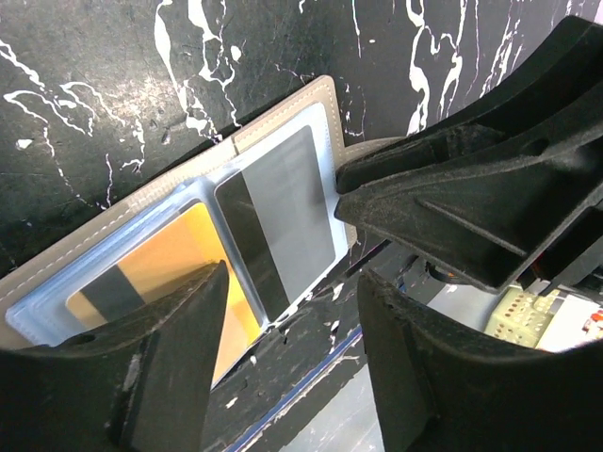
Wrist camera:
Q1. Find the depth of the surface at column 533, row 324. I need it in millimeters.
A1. About 631 mm

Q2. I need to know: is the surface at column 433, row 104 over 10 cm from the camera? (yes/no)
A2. Yes

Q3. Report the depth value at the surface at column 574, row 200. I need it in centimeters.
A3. About 13.1 cm

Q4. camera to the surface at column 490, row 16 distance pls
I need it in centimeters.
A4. About 24.9 cm

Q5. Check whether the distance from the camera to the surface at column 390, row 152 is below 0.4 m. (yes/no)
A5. Yes

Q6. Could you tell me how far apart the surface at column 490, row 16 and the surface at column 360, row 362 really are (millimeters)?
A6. About 279 mm

